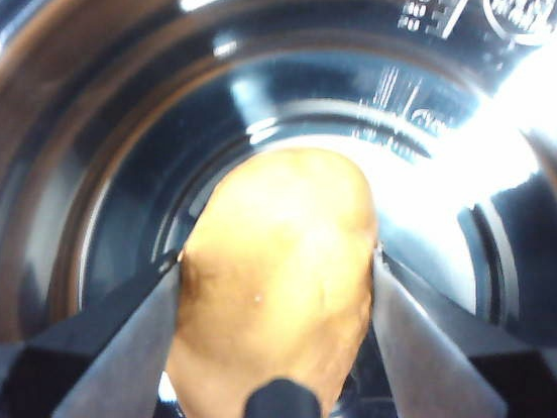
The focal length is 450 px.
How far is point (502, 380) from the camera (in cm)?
8.0
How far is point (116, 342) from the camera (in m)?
0.092
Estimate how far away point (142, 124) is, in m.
0.168
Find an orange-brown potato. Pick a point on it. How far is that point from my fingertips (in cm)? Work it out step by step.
Where the fingertips would meet: pixel (275, 262), depth ~ 13.4 cm
Orange-brown potato: pixel (283, 256), depth ~ 12.4 cm
Ahead = object depth - fingertip depth = 12.4 - 13.4 = -1.0 cm
Right of the fingertips ~ 0.2 cm
Down from the fingertips ~ -0.3 cm
Total distance = sqrt(ahead**2 + right**2 + down**2) = sqrt((-1.0)**2 + 0.2**2 + (-0.3)**2) = 1.1 cm
